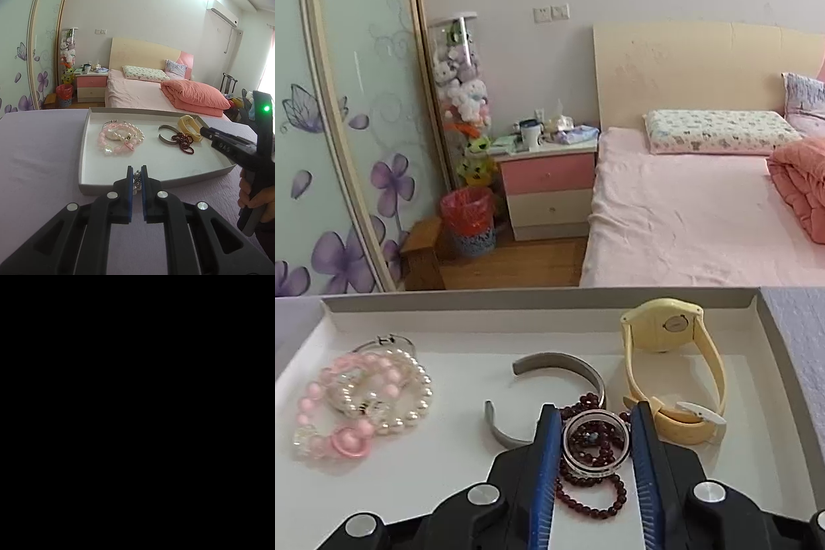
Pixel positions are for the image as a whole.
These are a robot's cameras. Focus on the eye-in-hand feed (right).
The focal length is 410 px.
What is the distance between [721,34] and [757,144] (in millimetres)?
666

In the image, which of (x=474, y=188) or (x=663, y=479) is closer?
(x=663, y=479)

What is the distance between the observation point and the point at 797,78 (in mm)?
1518

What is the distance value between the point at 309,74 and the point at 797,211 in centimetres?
166.7

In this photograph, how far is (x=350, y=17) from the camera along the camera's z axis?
128.1 cm

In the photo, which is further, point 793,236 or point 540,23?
point 540,23

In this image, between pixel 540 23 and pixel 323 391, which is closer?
pixel 323 391

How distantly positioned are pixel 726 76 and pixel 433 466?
6.726ft

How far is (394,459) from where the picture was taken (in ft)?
0.649

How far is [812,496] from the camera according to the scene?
0.404 ft

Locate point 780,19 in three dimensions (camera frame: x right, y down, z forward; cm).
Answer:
(109.7, -133.6, 151.3)

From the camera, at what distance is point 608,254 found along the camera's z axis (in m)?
0.959

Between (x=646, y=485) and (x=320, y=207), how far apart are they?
4.927ft

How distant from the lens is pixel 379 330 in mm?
291

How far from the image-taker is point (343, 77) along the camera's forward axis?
1.310 metres

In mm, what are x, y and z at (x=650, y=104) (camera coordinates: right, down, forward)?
(464, -843, 1831)

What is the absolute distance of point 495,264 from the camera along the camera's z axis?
187.6cm

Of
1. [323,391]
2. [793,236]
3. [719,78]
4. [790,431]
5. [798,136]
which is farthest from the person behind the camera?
[719,78]

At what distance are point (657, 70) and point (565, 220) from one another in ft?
2.849

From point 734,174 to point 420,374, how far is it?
1356mm

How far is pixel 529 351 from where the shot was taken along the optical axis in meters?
0.255

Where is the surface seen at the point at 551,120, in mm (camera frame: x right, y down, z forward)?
(-7, -759, 1913)

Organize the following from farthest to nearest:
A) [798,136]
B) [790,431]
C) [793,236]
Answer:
[798,136] > [793,236] > [790,431]
